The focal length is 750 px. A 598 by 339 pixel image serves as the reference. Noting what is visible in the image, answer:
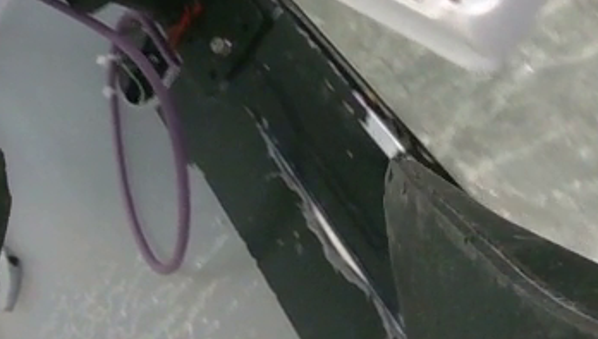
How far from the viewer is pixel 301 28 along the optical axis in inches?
18.06

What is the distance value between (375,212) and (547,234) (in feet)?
0.304

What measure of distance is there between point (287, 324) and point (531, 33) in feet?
0.669

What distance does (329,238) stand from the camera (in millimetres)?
419

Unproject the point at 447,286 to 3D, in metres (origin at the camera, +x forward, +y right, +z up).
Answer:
(0.111, 0.021, -0.016)

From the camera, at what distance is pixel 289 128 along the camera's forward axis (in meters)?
0.453

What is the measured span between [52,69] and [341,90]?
1.147ft

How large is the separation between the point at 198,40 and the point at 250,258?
6.29 inches

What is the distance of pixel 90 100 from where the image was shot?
61.0 cm

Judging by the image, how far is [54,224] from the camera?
0.624 metres

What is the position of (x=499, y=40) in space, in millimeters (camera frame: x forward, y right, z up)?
(194, 51, 33)

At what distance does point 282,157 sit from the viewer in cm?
45.1

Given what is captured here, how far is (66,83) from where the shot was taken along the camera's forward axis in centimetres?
64.3

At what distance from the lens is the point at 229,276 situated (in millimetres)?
470

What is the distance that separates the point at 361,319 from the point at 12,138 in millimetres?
444

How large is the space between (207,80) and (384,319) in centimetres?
20.6

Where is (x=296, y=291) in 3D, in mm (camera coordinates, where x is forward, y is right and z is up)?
(429, -3, -67)

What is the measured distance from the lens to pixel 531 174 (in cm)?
35.0
